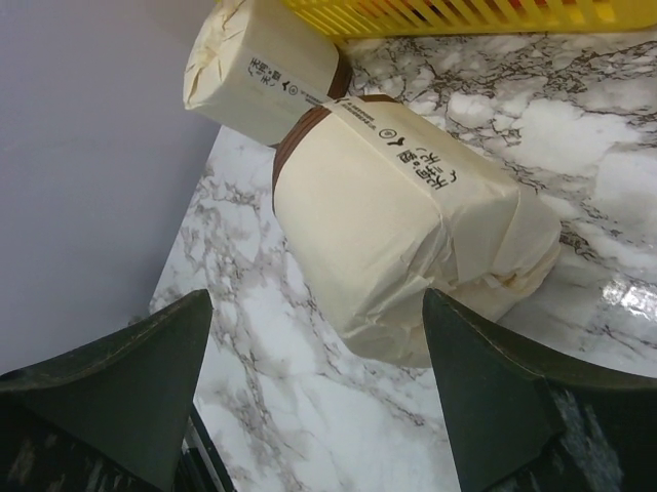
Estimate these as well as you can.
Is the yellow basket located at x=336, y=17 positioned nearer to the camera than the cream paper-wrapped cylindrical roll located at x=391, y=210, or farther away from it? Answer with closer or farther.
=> farther
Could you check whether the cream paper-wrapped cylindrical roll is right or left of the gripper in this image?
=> right
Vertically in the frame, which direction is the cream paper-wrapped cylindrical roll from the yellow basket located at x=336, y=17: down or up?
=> down
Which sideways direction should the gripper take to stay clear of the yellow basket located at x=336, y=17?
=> left
